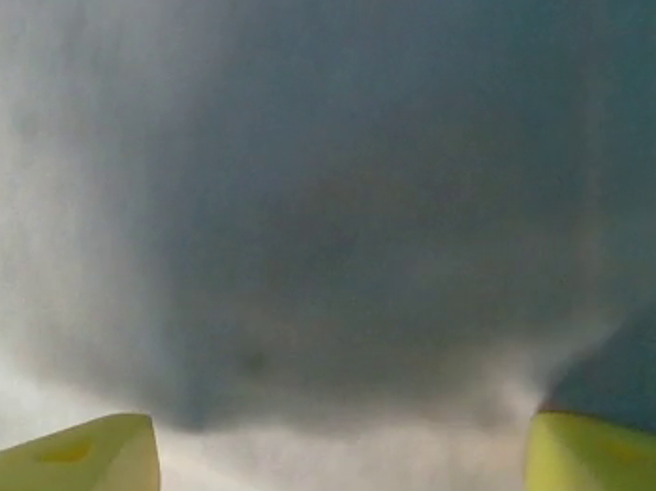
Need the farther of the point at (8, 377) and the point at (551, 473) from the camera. the point at (8, 377)
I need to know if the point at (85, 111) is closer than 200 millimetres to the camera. yep
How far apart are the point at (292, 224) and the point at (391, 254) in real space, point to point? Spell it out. fourteen millimetres
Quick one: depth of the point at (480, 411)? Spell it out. one hundred millimetres
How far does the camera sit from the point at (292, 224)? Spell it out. one hundred millimetres
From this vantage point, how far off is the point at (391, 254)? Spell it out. ninety-seven millimetres
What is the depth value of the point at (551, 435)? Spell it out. eighty-six millimetres
